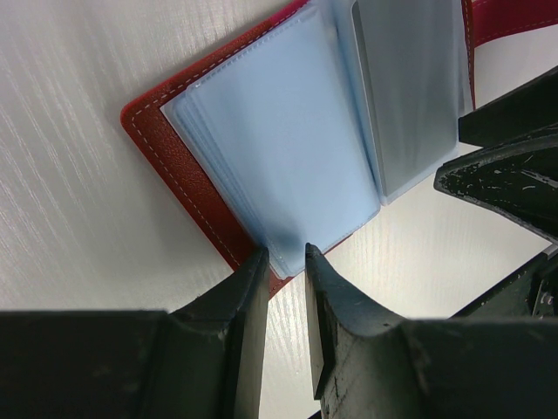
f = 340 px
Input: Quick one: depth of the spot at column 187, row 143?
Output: ~11.5 cm
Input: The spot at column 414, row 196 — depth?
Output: ~19.6 cm
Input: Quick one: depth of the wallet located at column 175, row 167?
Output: ~11.6 cm
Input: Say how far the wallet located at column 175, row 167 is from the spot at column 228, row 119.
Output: ~2.5 cm
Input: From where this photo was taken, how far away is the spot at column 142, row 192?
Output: ~11.6 cm
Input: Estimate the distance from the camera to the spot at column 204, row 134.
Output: ~11.5 cm
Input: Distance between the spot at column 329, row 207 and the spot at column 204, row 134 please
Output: ~6.6 cm
